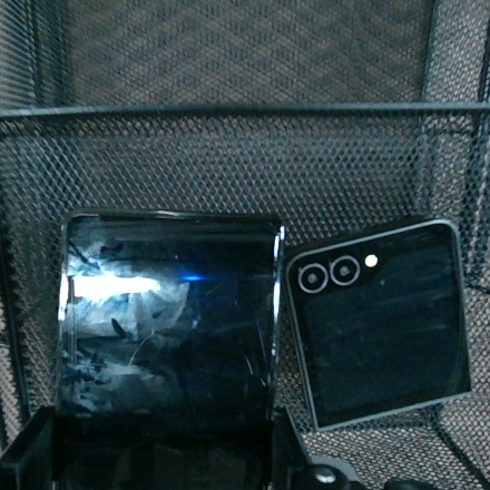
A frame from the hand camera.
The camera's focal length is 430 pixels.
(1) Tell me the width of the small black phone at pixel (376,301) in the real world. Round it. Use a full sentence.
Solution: The small black phone at pixel (376,301) has a width of 7 cm.
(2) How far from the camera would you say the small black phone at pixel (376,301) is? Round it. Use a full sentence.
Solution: The camera is separated from the small black phone at pixel (376,301) by 18 cm.
